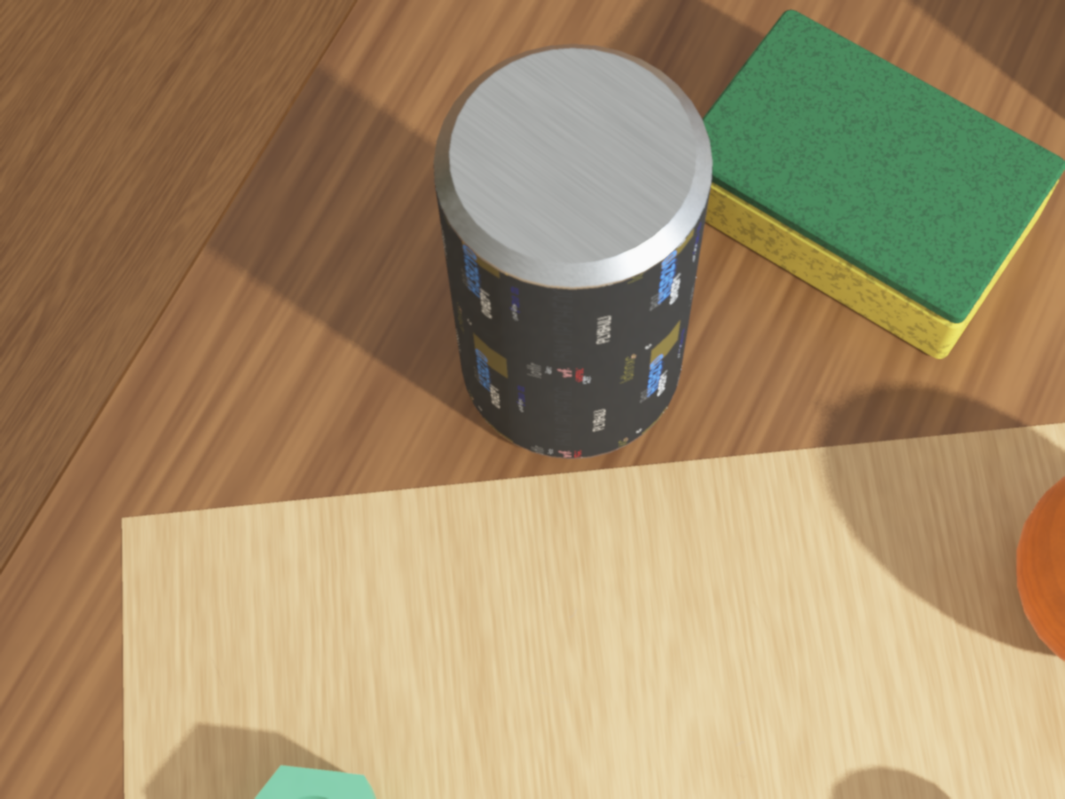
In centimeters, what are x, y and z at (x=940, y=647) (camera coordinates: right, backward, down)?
(11.4, -47.4, 7.0)

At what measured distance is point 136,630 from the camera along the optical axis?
480 mm

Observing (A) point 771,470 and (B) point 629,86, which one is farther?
(A) point 771,470

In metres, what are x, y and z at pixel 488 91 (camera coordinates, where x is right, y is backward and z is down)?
(-0.010, -0.403, -0.073)

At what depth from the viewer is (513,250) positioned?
387 millimetres

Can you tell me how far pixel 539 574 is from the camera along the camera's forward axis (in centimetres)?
48.4

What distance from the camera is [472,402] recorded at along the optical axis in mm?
505

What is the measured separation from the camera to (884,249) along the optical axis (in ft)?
1.595

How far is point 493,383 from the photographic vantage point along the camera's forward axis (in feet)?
1.514

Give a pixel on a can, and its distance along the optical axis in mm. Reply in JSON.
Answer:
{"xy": [571, 243], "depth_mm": 387}

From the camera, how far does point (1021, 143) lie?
1.636ft

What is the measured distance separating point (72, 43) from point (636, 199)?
1.336m

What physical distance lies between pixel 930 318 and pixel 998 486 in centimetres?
5.3

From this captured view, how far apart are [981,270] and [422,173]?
0.175 meters

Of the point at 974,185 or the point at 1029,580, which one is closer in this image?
the point at 1029,580

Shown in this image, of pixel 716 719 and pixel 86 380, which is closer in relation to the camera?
pixel 716 719

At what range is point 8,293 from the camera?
1510mm

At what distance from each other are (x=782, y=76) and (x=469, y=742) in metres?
0.217
